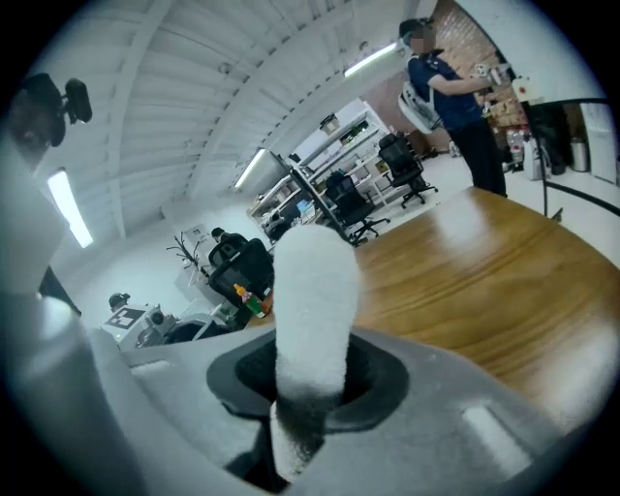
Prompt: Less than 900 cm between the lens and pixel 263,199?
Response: yes

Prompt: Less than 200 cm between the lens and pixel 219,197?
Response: no

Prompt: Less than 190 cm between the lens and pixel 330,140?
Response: no

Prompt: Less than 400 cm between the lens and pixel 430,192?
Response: yes

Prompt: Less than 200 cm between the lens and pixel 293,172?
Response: yes

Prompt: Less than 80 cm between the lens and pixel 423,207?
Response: no

